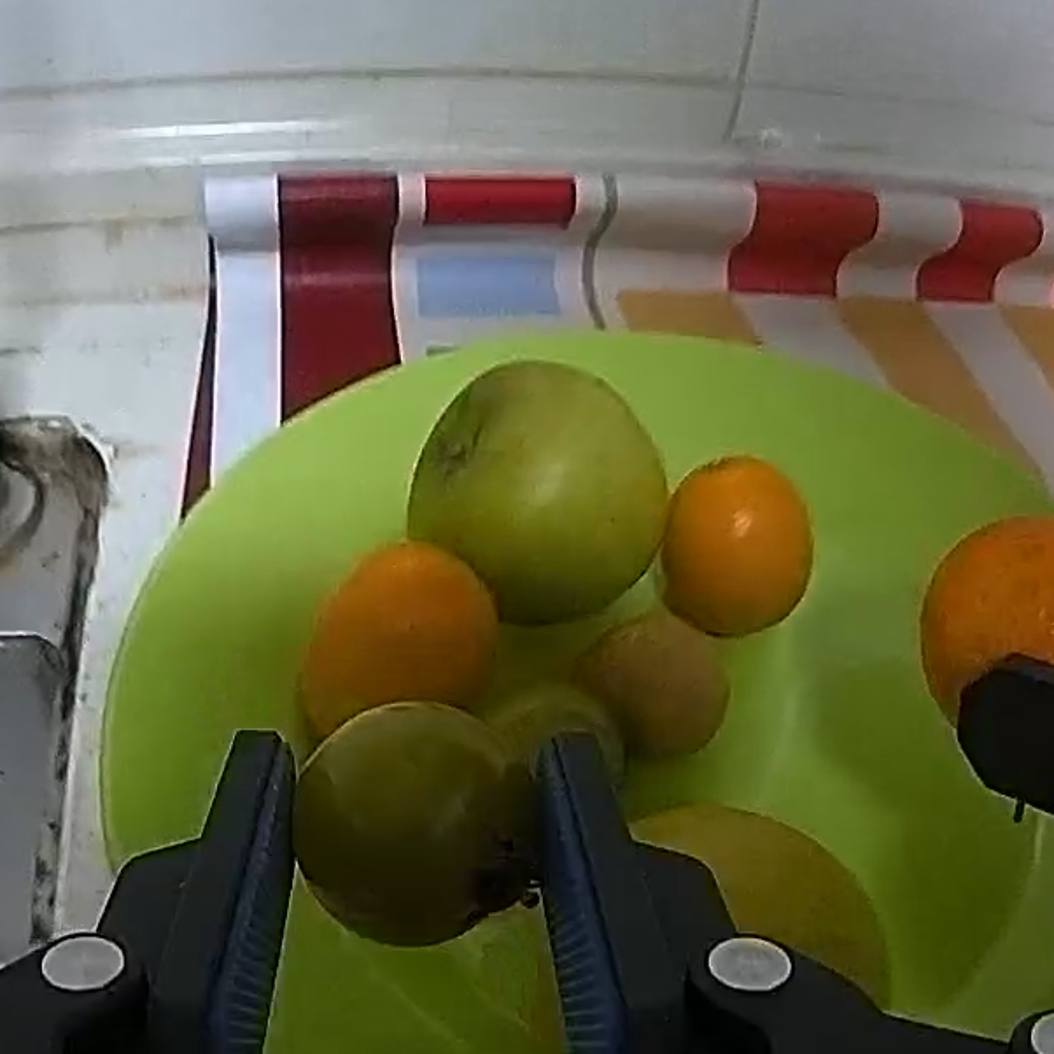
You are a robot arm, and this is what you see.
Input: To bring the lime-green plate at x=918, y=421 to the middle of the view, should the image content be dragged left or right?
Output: left
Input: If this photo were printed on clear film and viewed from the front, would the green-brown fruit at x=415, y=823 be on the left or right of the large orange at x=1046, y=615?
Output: left
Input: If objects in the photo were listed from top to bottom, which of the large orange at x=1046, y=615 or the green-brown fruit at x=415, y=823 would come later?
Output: the green-brown fruit
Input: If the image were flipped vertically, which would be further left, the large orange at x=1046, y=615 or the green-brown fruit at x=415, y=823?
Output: the green-brown fruit
